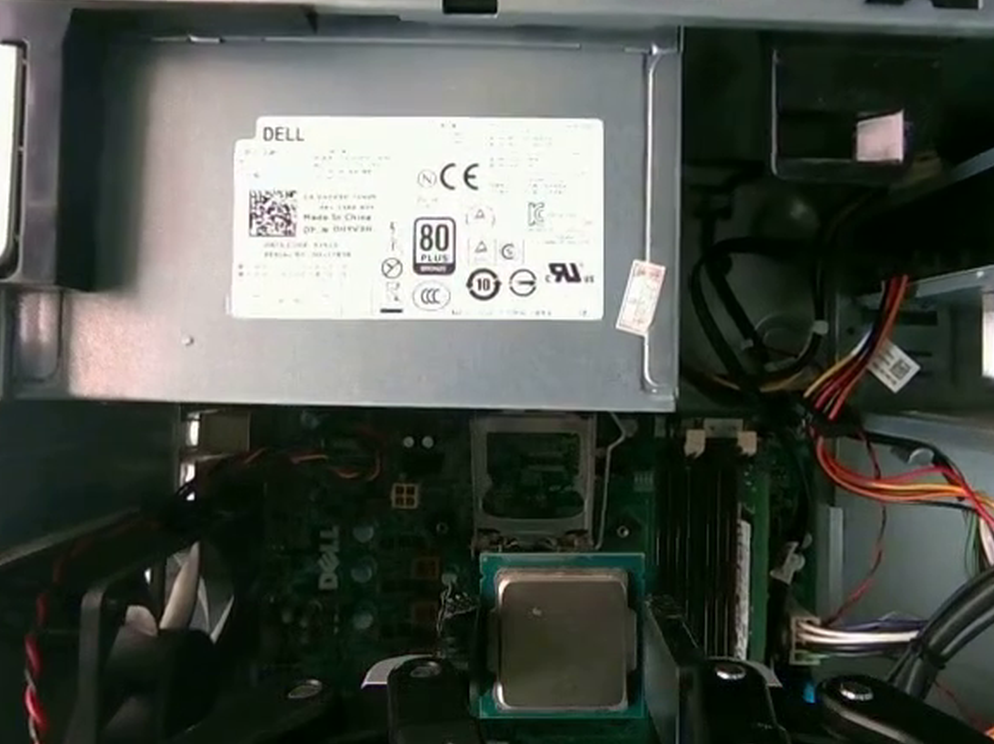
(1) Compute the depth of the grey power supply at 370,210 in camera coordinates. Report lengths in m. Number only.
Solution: 0.14
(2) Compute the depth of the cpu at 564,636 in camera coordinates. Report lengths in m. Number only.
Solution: 0.15
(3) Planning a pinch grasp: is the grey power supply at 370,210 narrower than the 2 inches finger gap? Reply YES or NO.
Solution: NO
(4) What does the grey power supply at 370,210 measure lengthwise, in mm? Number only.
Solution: 121
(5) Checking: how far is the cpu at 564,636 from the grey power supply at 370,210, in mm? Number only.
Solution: 103
